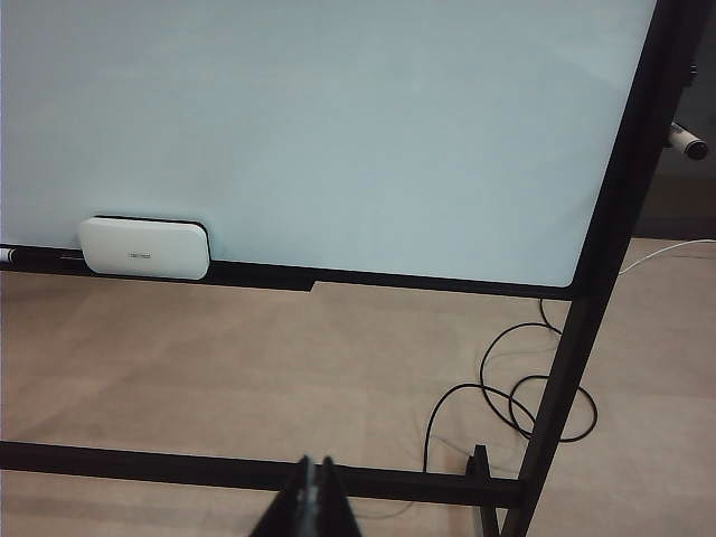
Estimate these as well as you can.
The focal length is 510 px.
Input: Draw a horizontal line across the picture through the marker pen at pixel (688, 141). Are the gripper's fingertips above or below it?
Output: The gripper's fingertips appear below the marker pen at pixel (688, 141) in the picture.
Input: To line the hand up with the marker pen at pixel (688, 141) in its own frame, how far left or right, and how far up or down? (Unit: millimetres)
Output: It's 266 mm right and 49 mm down in the gripper's frame.
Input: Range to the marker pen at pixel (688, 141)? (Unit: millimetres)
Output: Roughly 416 mm.
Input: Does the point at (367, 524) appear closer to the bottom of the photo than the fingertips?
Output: Yes.
